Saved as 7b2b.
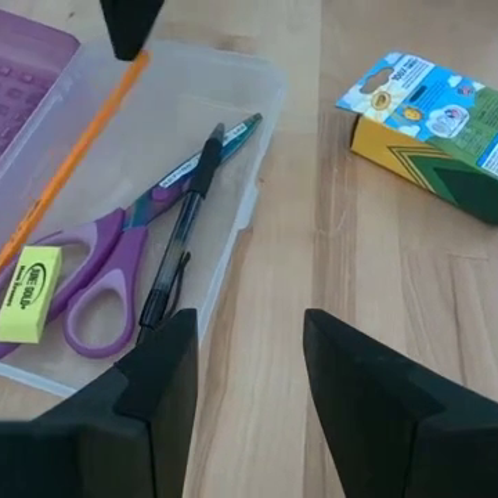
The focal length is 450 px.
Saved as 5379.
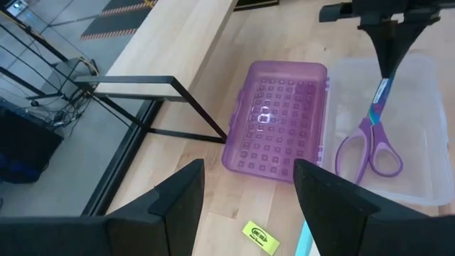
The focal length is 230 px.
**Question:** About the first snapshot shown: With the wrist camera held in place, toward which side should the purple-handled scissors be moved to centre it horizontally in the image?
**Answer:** right

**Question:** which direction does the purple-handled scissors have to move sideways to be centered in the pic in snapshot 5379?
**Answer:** left

